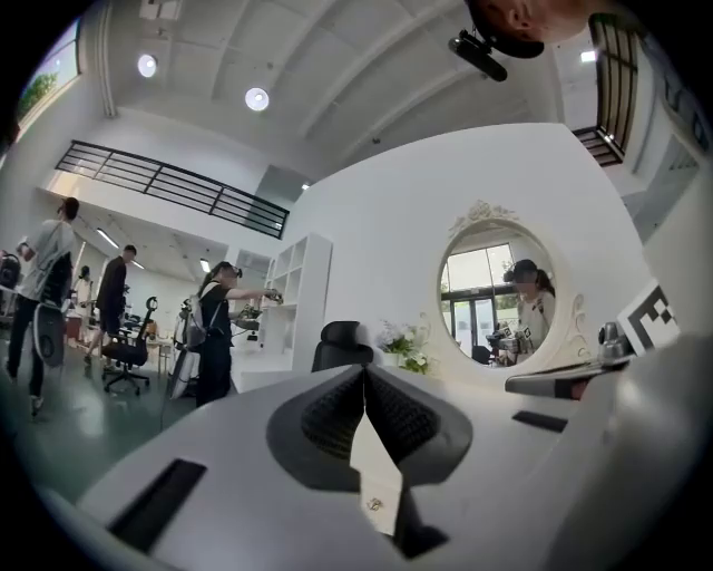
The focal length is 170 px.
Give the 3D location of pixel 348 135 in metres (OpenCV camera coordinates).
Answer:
(-0.294, -3.874, 3.539)

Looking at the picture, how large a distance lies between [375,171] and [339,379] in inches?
65.03

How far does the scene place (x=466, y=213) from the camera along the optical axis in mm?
630

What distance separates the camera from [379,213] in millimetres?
1123

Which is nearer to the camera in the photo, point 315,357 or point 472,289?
point 472,289

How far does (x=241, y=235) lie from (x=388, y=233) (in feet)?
10.269

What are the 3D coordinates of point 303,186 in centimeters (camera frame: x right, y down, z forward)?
(-156.1, -272.5, 420.4)

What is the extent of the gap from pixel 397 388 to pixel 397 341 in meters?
0.618

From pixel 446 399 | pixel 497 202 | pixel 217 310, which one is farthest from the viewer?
pixel 217 310

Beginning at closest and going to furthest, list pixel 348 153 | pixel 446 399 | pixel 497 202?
pixel 446 399, pixel 497 202, pixel 348 153

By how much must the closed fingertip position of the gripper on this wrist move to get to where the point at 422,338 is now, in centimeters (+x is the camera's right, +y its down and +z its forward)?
(26.2, 17.9, 56.4)

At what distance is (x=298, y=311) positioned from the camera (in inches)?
47.33

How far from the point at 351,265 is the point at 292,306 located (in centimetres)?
61.0

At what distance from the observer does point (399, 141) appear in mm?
3559

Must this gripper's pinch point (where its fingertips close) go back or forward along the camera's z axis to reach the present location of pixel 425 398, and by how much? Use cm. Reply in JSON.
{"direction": "back", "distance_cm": 4.6}

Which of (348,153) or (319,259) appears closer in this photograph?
(319,259)

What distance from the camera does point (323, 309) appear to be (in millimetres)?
1355

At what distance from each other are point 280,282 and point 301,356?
85.4 centimetres

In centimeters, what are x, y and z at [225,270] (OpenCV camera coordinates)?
(-118.6, -12.1, 126.2)

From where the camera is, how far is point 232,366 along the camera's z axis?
1027mm

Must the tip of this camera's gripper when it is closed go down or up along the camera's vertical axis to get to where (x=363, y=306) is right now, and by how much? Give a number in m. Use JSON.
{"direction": "down", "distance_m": 0.080}

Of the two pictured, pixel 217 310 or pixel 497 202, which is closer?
pixel 497 202

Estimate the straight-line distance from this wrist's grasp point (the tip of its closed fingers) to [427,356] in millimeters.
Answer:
645

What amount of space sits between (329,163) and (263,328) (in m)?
4.747

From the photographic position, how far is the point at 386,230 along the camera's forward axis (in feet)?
3.366

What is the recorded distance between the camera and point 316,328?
1279 mm

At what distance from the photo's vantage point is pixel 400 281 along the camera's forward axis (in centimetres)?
84.6
